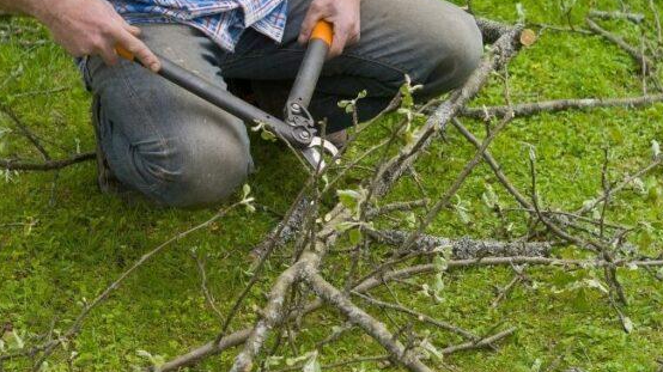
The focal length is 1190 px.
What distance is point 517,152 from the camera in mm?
3711

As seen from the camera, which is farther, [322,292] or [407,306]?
[407,306]

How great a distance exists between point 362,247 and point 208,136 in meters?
0.54

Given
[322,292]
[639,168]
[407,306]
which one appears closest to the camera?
[322,292]

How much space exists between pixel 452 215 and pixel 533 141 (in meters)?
0.49

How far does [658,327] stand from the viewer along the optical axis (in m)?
3.07

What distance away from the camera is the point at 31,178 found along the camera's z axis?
347 centimetres

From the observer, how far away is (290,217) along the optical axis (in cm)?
313

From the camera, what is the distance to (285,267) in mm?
3184

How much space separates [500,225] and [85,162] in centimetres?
123

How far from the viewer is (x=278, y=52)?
3233 millimetres

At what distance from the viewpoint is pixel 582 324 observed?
3.06 m

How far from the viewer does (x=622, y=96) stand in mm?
4032

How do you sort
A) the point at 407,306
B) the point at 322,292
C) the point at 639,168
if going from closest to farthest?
1. the point at 322,292
2. the point at 407,306
3. the point at 639,168

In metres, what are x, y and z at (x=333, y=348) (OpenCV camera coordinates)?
(0.00, 0.40, 2.96)

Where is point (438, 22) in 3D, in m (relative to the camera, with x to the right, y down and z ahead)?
(0.30, -0.45, 3.30)

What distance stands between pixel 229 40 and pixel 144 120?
13.3 inches

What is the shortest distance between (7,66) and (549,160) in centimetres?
179

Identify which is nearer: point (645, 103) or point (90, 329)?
point (90, 329)

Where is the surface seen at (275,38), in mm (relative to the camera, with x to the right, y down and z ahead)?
(-148, -391, 3157)

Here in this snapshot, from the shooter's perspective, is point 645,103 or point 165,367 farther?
point 645,103

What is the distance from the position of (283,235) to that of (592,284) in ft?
2.77

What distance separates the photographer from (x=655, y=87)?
404 centimetres
